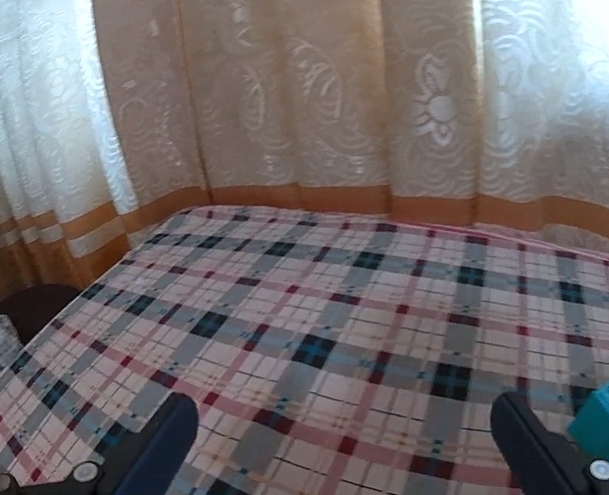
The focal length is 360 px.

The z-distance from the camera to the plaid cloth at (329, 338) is 8 inches.
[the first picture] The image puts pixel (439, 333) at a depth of 8 inches.
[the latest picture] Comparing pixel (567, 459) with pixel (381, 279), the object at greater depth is pixel (381, 279).
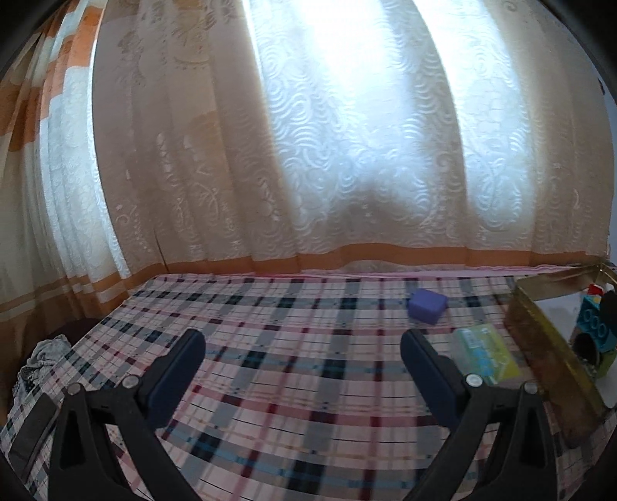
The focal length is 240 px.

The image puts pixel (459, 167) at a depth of 10 inches.
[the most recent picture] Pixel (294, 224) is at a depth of 14 inches.
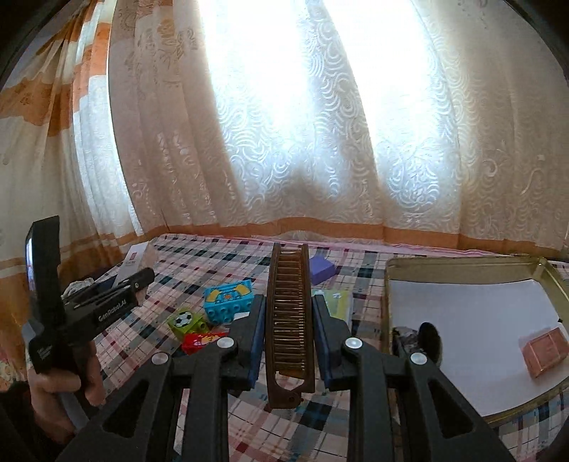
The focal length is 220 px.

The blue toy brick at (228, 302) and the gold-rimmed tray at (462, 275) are 12 inches apart.
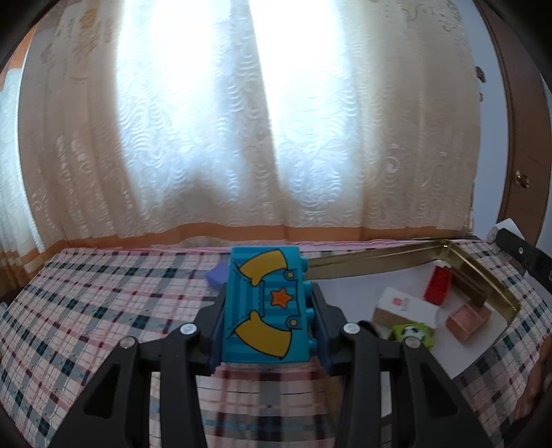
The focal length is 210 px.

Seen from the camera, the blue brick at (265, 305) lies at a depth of 4 inches.
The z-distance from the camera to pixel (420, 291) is 9 inches.
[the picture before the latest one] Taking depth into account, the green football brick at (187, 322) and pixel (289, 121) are 14 inches apart.
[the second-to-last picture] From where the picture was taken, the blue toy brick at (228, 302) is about 10 inches away.
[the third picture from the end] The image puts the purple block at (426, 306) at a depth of 9 inches.
